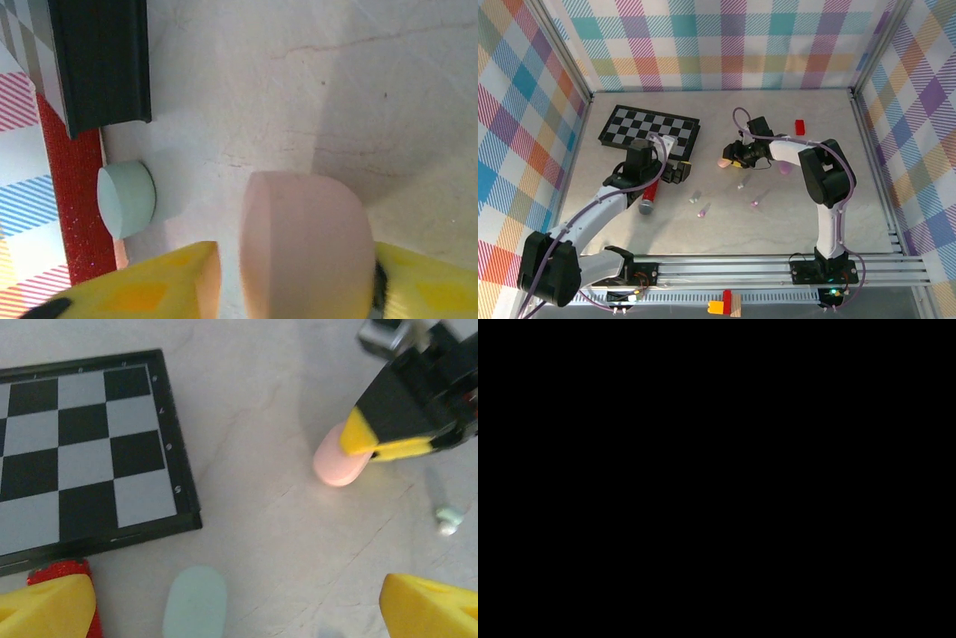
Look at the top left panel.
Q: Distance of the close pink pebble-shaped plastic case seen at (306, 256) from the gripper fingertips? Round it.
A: about 1 inch
